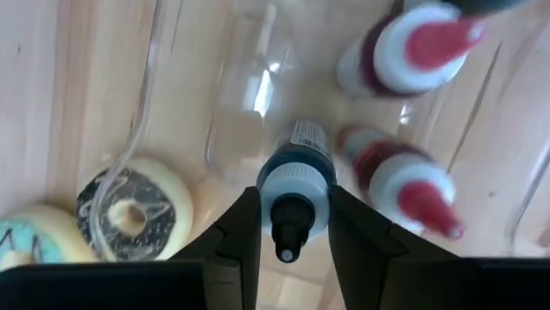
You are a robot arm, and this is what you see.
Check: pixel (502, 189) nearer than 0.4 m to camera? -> yep
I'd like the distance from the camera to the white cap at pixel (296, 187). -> 0.097 m
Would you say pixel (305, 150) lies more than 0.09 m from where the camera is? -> yep
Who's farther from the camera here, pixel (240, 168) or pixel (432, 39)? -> pixel (240, 168)
